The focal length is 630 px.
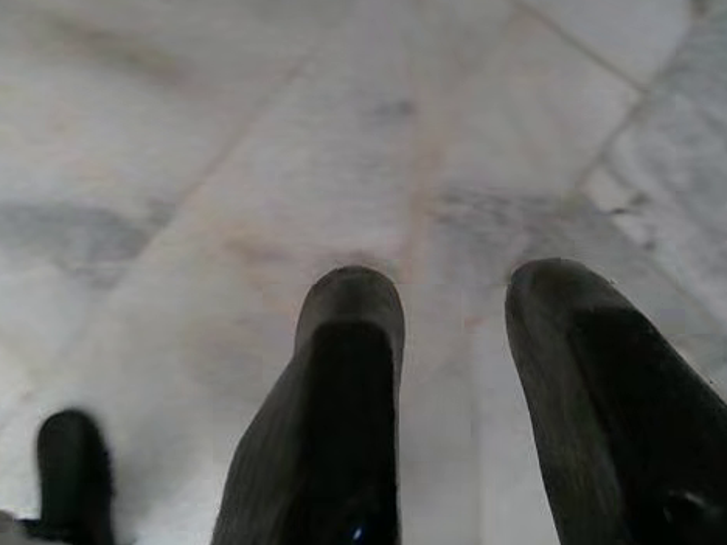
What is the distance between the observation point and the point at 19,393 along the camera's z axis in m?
0.648

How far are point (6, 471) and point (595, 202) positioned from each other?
0.667 metres

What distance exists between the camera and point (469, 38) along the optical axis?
0.675m

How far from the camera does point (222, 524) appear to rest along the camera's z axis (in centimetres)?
6.1

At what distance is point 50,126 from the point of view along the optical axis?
671 mm

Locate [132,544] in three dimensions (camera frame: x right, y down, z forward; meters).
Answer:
(-0.229, 0.269, 0.630)

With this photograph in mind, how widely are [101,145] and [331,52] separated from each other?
10.45 inches

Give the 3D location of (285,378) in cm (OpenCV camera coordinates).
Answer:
(-0.9, 1.1, 6.9)

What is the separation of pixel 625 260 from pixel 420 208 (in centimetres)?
22.3

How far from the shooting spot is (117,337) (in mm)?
649

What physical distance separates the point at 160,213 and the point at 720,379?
608 mm

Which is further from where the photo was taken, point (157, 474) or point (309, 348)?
point (157, 474)

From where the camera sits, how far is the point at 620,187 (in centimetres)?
66.8

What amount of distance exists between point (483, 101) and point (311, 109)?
7.26 inches

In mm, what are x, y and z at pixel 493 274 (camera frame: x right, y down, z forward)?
(135, 2, 658)

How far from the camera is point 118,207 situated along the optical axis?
26.00 inches

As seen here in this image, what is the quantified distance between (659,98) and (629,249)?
0.169m

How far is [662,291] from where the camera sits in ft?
2.174

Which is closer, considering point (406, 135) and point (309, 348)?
point (309, 348)

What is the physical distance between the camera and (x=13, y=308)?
655 millimetres

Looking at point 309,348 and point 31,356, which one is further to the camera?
point 31,356
